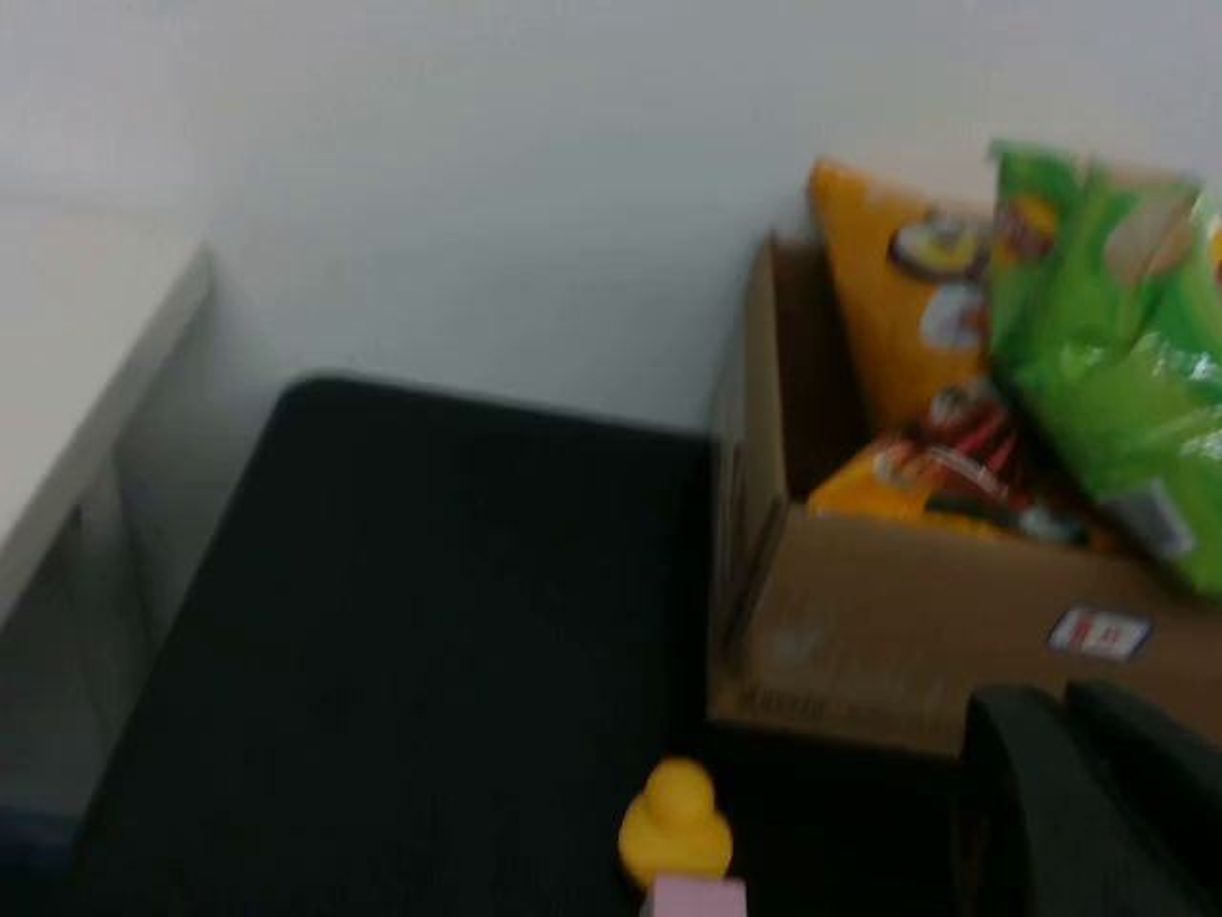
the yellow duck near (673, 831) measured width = 4.1 cm.
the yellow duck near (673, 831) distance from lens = 46.9 cm.
